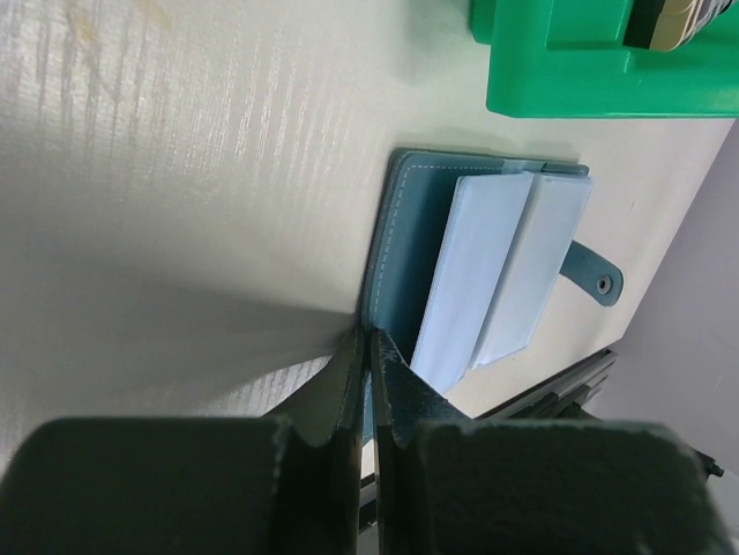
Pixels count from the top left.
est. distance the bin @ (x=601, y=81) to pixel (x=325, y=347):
10.2cm.
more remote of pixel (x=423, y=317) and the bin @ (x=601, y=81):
Pixel (x=423, y=317).
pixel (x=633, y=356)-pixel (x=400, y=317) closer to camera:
Pixel (x=400, y=317).
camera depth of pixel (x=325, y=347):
14.3cm.
